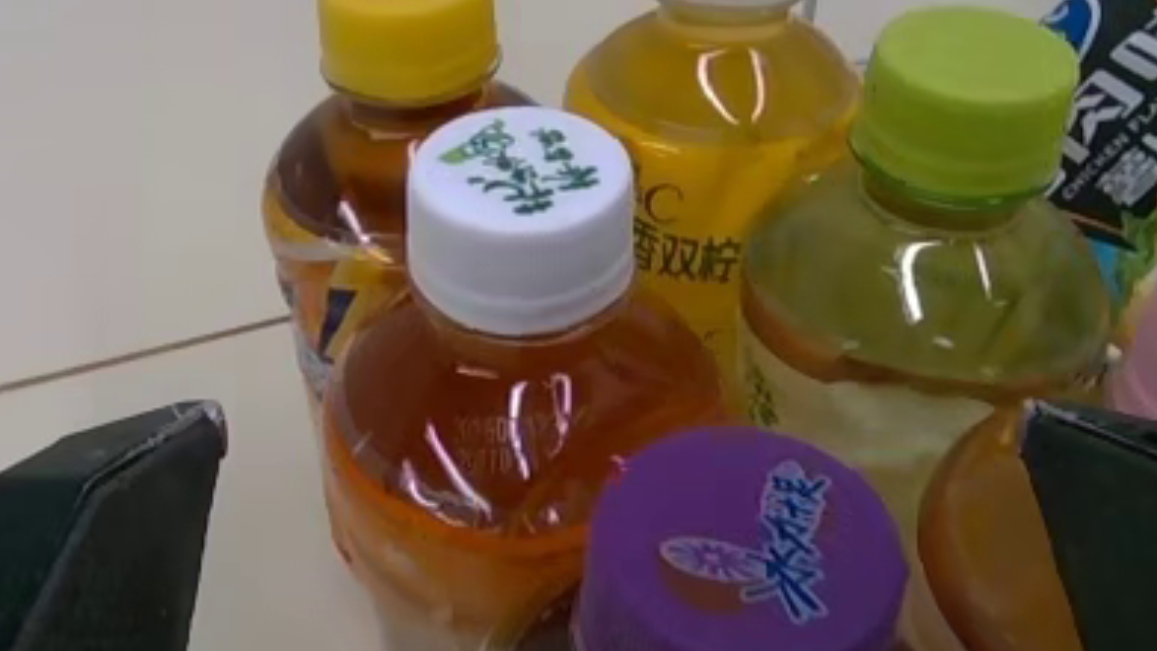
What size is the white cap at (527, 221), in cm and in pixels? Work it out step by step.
Real span ≈ 2.8 cm
Opposite edges: (409, 221), (631, 221)
Span in pixels = 631 - 409 = 222 px
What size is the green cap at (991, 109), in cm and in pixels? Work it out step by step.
Real span ≈ 2.8 cm
Opposite edges: (864, 81), (1063, 125)
Span in pixels = √((1063 - 864)² + (125 - 81)²) = 204 px
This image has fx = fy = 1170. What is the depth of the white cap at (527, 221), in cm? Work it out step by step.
Distance = focal length × real span / span in pixels = 1170 × 2.8 / 222 = 14.8 cm
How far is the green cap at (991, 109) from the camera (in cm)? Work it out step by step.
Distance = focal length × real span / span in pixels = 1170 × 2.8 / 204 = 16.1 cm
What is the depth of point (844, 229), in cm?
18.0
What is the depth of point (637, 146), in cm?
22.1
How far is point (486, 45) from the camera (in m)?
0.195
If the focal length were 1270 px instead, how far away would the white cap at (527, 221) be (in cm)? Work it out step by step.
Distance = focal length × real span / span in pixels = 1270 × 2.8 / 222 = 16.0 cm
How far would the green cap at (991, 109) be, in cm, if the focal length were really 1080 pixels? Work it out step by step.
Distance = focal length × real span / span in pixels = 1080 × 2.8 / 204 = 14.8 cm
